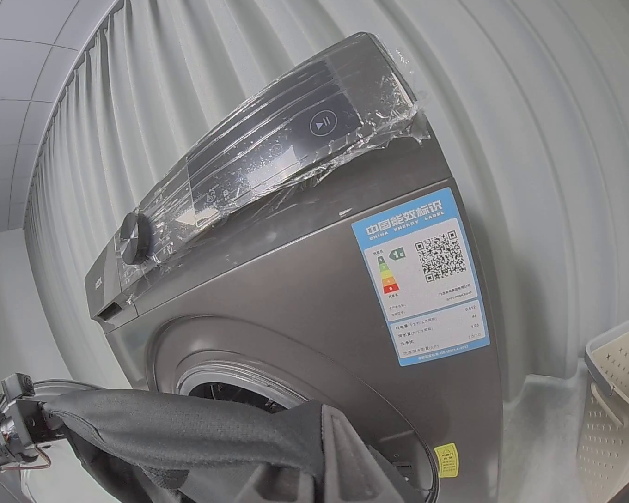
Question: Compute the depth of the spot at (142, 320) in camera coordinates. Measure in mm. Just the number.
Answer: 275

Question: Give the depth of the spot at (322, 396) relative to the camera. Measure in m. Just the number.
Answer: 0.199

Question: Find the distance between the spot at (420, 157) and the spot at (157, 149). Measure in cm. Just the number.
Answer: 111.2

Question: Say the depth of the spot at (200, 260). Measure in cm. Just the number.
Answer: 20.9

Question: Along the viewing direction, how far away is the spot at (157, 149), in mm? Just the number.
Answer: 884

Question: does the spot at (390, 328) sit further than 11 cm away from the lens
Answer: yes

